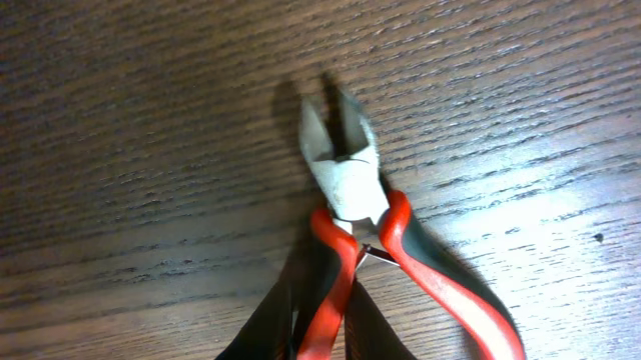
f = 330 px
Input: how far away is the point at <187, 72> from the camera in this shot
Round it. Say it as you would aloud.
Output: Seven centimetres.
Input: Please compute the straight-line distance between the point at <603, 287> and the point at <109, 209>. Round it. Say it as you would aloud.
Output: Fourteen centimetres.
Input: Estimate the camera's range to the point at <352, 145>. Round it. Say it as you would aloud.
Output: Eight centimetres.
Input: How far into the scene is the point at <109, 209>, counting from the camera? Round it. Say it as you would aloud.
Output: Nine centimetres.
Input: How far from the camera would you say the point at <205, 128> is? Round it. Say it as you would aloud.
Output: Eight centimetres.
